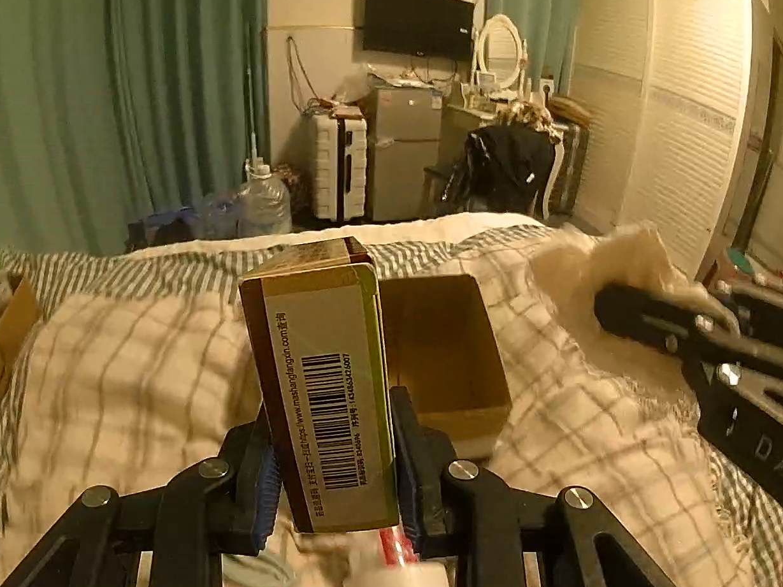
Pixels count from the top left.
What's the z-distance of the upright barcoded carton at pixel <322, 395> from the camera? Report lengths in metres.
roughly 0.085 metres
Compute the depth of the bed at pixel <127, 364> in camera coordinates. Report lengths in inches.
roughly 13.4 inches
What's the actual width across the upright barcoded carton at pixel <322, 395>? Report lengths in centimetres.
roughly 2.9 centimetres
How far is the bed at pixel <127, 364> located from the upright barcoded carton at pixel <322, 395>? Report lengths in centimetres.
roughly 32.8 centimetres
